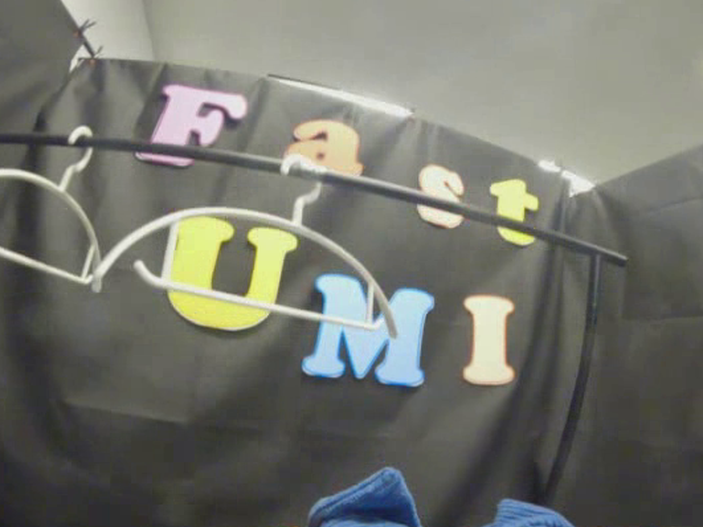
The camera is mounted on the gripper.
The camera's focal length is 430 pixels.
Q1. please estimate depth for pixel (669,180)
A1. 1.26 metres

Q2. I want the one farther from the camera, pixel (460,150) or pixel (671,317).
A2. pixel (460,150)

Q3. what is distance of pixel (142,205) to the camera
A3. 1.08 metres

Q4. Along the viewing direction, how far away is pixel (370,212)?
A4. 1.23 metres

